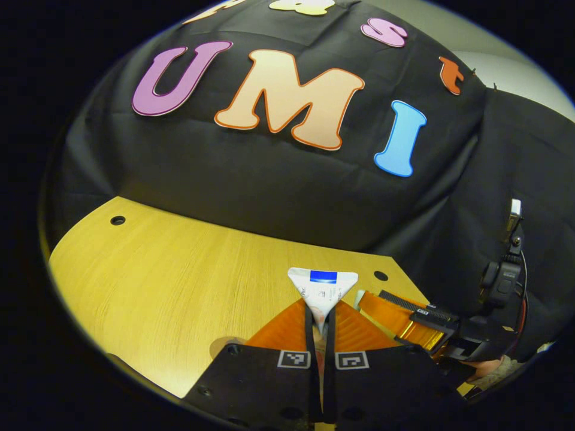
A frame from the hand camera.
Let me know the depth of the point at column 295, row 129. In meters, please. The camera is 0.483 meters from the point at column 295, row 129.
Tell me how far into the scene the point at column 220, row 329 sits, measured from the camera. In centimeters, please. About 26.3 centimeters.
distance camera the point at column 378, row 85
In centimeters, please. 43.1 centimeters.
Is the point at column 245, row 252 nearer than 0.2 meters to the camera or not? no
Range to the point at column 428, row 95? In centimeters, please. Maybe 43.1 centimeters.
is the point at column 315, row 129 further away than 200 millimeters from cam yes
